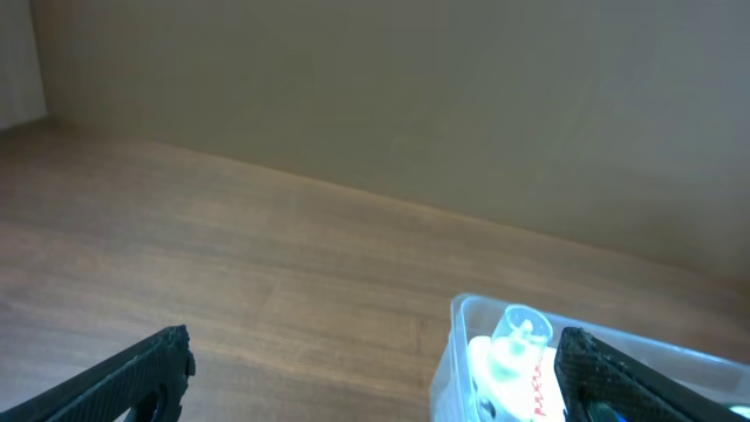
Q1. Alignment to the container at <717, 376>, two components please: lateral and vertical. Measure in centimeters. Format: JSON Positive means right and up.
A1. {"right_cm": 28.7, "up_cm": -19.1}

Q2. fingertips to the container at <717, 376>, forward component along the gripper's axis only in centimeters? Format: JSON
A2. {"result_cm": 15.3}

